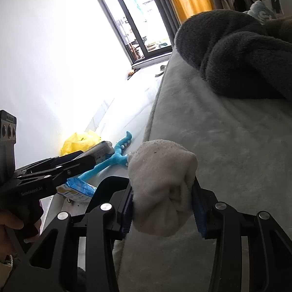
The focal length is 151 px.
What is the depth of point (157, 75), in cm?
159.0
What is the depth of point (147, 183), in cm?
8.7
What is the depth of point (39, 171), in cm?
16.1
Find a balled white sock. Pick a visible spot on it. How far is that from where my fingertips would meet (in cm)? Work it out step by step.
Where the fingertips would meet: at (164, 180), depth ≈ 12.9 cm
Balled white sock: at (163, 184), depth ≈ 8.6 cm
Forward = object depth − fingertip depth = 8.6 − 12.9 = -4.3 cm
Right of the fingertips ≈ -0.1 cm
Down from the fingertips ≈ -1.0 cm
Total distance = √(forward² + right² + down²) = √((-4.3)² + (-0.1)² + (-1.0)²) = 4.4 cm
